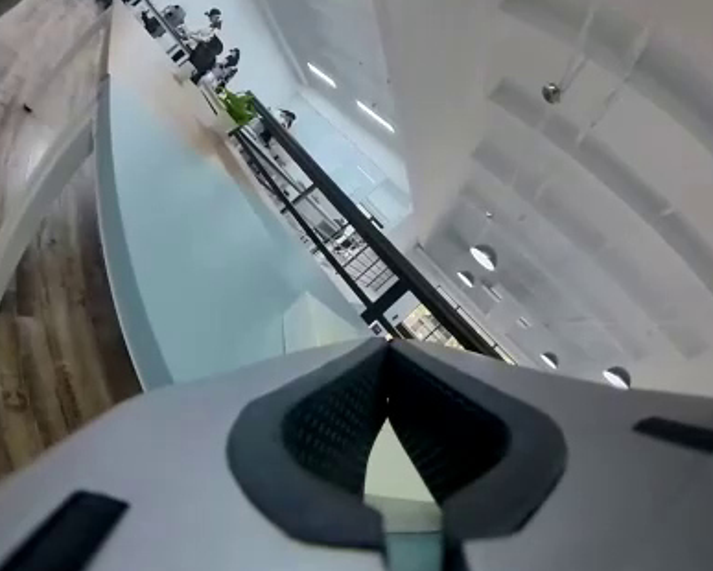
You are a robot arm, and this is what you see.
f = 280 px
| pixel (209, 45) observed depth | 1.94m. |
| camera depth of pixel (402, 210) | 4.93m. |
| depth reading for pixel (612, 284) | 3.21m. |
| 3D dist pixel (612, 284) to pixel (557, 67) | 3.24m. |
